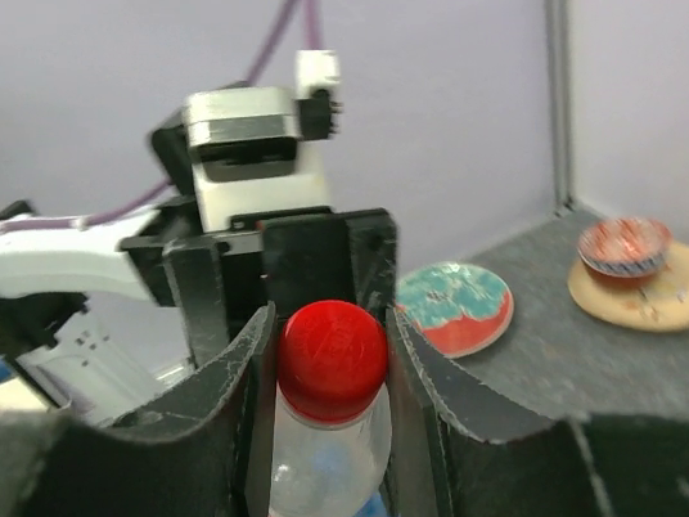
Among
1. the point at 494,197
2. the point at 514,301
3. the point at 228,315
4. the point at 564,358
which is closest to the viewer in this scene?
the point at 228,315

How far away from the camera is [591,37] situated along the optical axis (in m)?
0.78

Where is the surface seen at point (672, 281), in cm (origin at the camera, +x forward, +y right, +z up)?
(73.8, 48.5, -3.3)

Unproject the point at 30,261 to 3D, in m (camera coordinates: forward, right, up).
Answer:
(0.393, -0.249, -0.002)

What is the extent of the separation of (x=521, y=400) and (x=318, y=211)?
0.54 meters

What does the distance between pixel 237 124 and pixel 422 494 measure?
0.479 ft

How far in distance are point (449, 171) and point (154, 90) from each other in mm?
509

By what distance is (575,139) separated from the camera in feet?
3.03

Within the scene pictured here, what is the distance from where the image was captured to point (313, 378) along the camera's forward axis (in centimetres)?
12.9

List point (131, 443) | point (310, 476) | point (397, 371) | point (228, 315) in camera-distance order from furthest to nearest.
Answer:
1. point (228, 315)
2. point (310, 476)
3. point (397, 371)
4. point (131, 443)

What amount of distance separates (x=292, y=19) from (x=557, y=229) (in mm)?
587

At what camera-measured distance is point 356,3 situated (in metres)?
0.72

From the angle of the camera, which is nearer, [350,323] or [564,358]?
[350,323]

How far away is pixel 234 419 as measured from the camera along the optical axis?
8.2cm

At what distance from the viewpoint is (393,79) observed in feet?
2.60

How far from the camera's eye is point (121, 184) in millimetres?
736

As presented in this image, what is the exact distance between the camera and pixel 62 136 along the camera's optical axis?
26.76 inches

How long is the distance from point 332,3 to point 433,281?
47.2 cm

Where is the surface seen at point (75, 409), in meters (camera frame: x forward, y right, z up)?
(0.861, -0.464, -0.260)

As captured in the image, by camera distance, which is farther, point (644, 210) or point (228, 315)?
point (644, 210)

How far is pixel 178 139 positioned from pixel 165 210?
0.08 metres

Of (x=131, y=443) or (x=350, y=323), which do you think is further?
(x=350, y=323)

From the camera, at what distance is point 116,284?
0.37 meters
